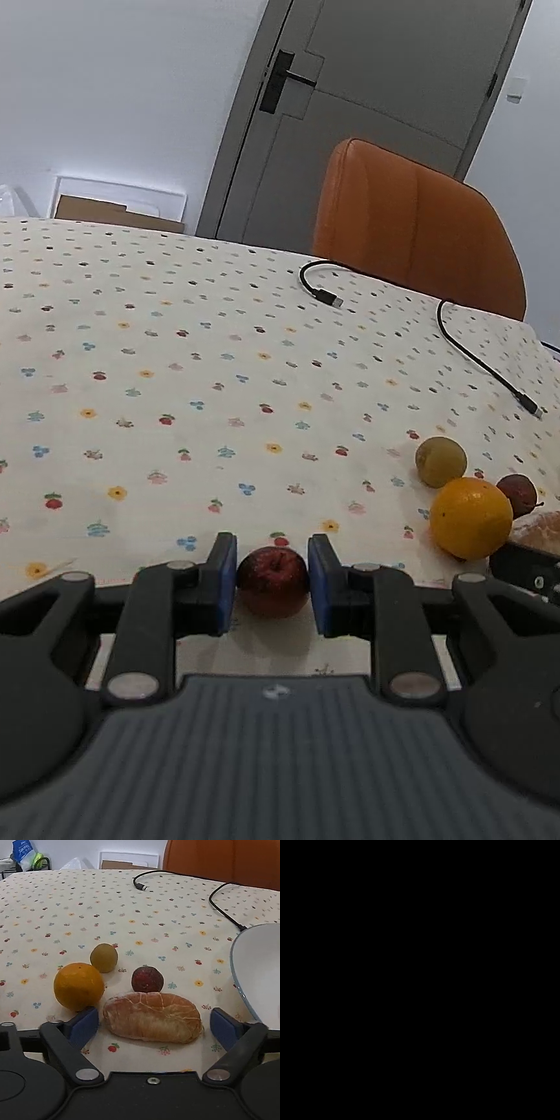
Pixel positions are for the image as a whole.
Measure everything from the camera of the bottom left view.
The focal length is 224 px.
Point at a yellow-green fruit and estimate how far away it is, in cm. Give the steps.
Pixel: (104, 957)
Endpoints: (94, 948), (115, 967)
Size in pixels = √((115 − 94)² + (967 − 948)²) = 28 px
Real size ≈ 2.5 cm
Distance = focal length × real size / size in pixels = 224 × 2.5 / 28 = 20.0 cm
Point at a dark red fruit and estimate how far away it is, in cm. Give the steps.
Pixel: (147, 980)
Endpoints: (131, 978), (163, 981)
Size in pixels = √((163 − 131)² + (981 − 978)²) = 32 px
Real size ≈ 2.5 cm
Distance = focal length × real size / size in pixels = 224 × 2.5 / 32 = 17.5 cm
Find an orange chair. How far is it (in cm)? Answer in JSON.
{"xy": [231, 852], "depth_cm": 56.4}
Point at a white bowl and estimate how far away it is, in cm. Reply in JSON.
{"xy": [261, 951], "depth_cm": 20.5}
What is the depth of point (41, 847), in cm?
153.9
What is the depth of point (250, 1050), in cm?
6.8
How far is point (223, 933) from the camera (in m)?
0.270
